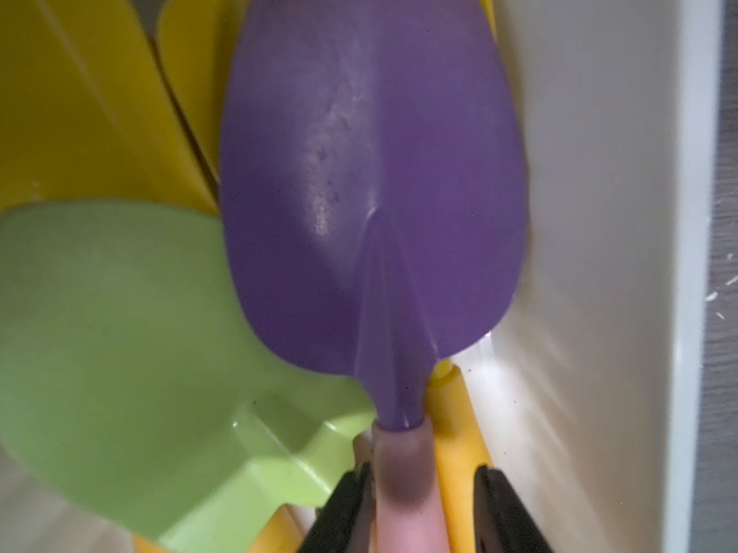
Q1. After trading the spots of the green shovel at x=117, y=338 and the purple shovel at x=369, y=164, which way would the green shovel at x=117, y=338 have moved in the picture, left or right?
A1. Right.

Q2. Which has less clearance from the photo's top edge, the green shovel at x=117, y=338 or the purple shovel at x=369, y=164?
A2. The purple shovel.

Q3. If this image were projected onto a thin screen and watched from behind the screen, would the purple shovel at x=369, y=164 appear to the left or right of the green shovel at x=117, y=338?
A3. Left.

